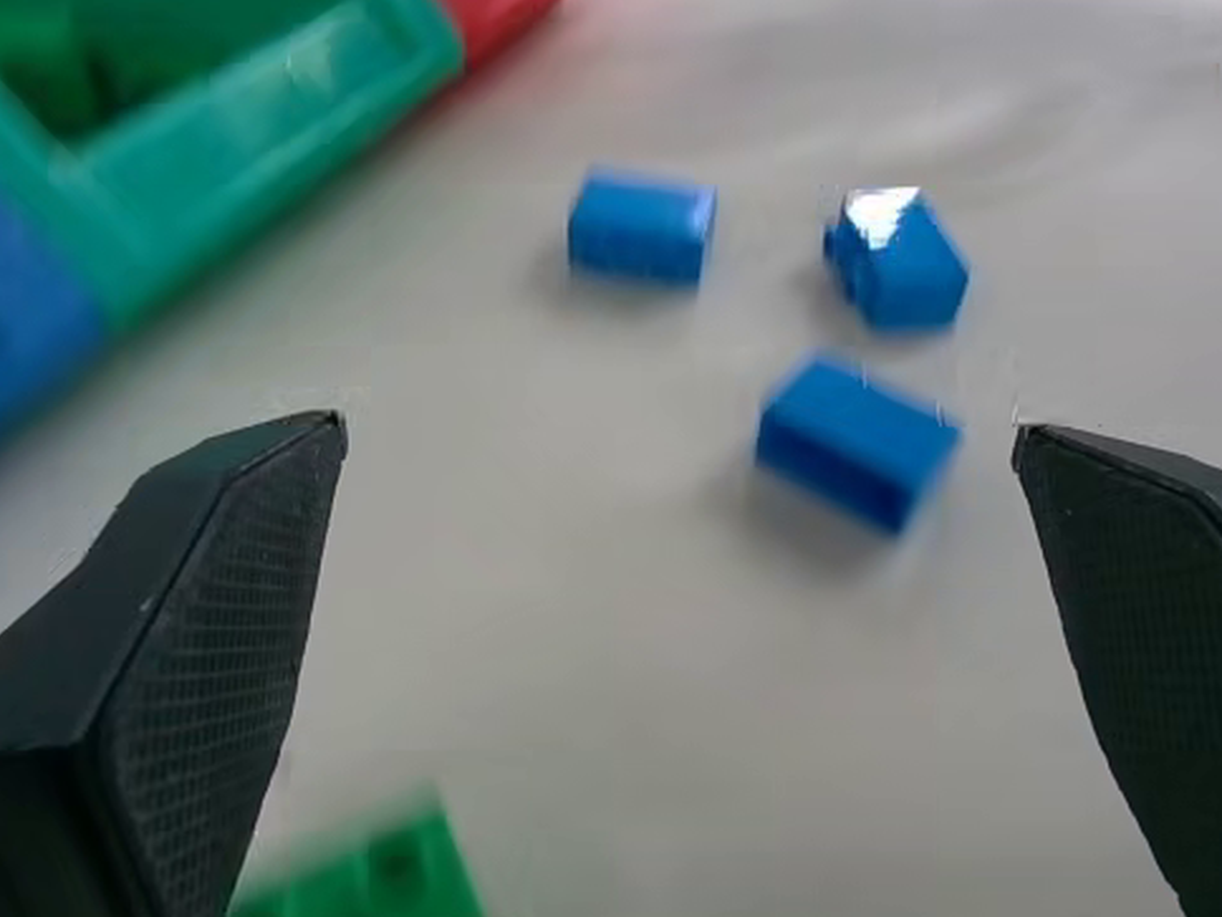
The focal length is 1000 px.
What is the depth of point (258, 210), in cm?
20.7
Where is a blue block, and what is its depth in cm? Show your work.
Pixel: (857, 443)
Endpoints: (773, 400), (935, 481)
Size in pixels = √((935 - 773)² + (481 - 400)²) = 181 px
Real size ≈ 3.2 cm
Depth = focal length × real size / size in pixels = 1000 × 3.2 / 181 = 17.7 cm
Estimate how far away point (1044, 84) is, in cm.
29.5
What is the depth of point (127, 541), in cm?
6.9
